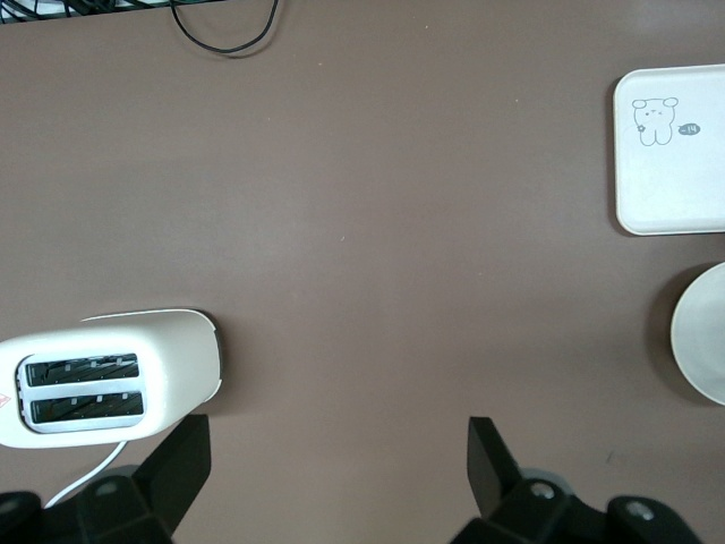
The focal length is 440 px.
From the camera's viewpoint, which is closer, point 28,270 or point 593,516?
point 593,516

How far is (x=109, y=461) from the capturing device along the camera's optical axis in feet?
2.121

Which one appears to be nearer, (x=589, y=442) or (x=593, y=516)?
(x=593, y=516)

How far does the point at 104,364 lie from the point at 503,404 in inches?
21.19

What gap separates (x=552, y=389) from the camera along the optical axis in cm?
61.6

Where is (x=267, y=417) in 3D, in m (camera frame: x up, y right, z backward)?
(-0.204, -0.143, -0.636)

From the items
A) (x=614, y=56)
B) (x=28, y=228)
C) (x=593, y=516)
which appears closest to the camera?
(x=593, y=516)

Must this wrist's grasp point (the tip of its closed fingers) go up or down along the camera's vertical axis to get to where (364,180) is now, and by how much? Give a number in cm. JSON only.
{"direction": "up", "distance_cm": 19.7}

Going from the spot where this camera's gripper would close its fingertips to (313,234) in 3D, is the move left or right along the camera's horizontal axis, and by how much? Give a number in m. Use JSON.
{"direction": "left", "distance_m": 0.065}

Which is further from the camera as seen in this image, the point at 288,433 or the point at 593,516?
the point at 288,433

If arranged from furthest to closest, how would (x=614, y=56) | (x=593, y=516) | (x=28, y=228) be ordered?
(x=28, y=228)
(x=614, y=56)
(x=593, y=516)

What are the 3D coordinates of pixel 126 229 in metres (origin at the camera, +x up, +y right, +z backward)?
(0.069, -0.349, -0.636)

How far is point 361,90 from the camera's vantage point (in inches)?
24.14

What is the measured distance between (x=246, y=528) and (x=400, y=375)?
1.063 feet

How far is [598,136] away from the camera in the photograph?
0.600m

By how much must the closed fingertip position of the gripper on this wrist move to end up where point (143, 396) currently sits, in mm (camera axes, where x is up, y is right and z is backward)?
(-68, -234, -314)

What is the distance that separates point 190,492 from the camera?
0.136 meters

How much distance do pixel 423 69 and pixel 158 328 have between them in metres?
0.484

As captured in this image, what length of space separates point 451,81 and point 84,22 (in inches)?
21.00

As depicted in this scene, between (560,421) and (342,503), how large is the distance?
0.334m

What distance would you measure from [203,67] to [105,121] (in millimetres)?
163

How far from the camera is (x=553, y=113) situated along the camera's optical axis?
602mm

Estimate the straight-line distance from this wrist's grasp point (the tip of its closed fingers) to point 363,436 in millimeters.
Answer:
496

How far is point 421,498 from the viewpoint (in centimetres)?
63.0

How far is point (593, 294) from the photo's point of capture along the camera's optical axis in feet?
1.996

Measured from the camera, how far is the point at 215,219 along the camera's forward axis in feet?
2.065

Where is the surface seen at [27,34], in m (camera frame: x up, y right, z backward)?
(0.350, -0.489, -0.632)
